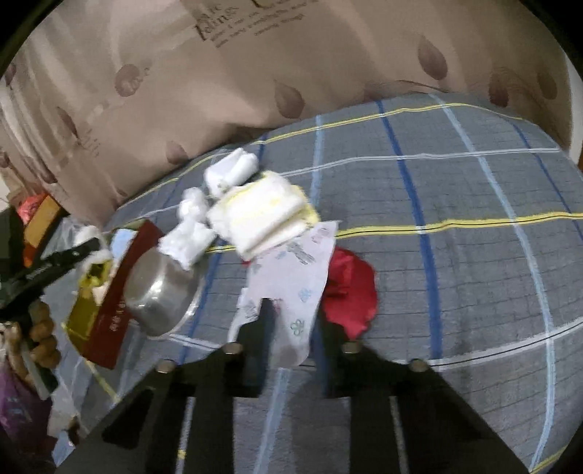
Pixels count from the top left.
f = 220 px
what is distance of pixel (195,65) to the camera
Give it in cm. 27.3 cm.
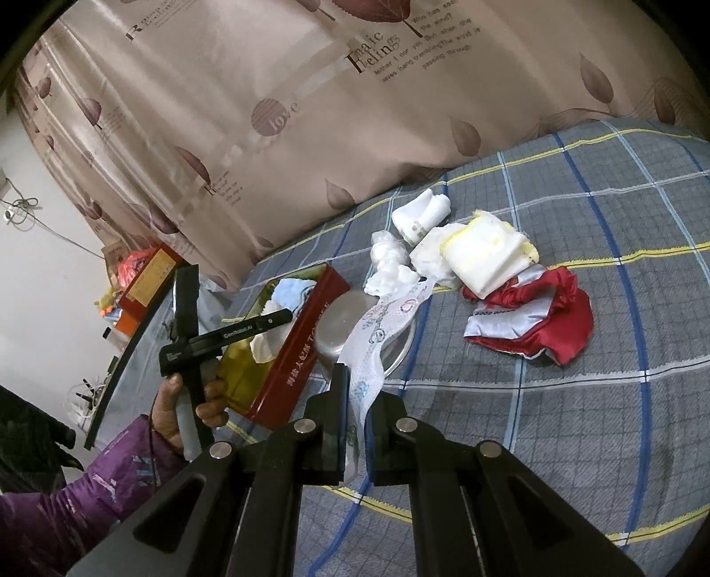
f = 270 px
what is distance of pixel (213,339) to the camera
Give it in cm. 24.8 cm.
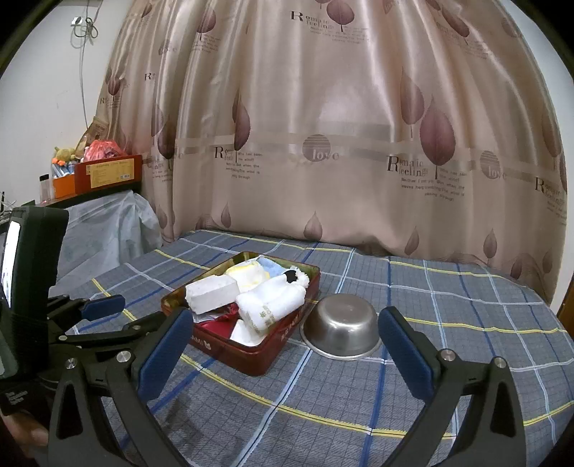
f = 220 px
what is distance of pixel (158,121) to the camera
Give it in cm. 60.0 cm.
